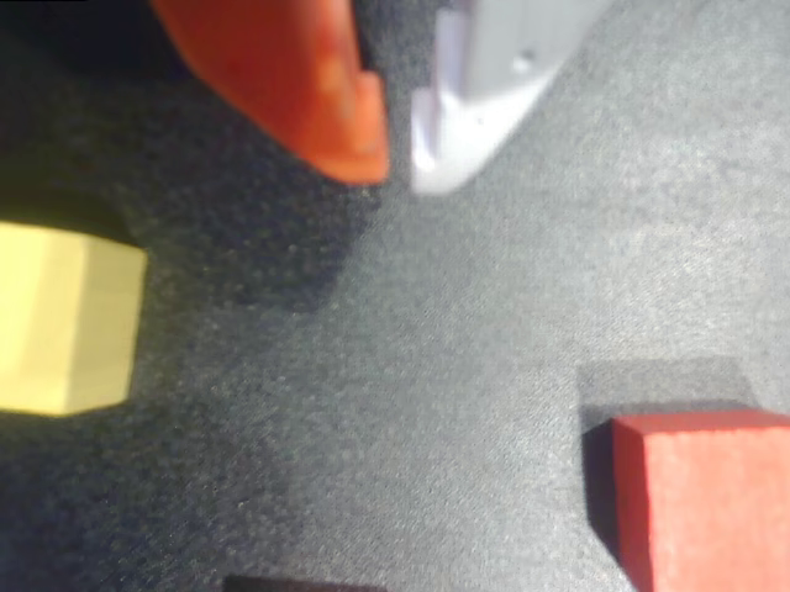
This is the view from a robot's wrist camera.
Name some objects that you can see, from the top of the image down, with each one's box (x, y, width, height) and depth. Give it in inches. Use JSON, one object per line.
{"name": "yellow block", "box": [0, 222, 147, 194], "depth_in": 5.2}
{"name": "red cube", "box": [613, 409, 177, 183], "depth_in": 5.0}

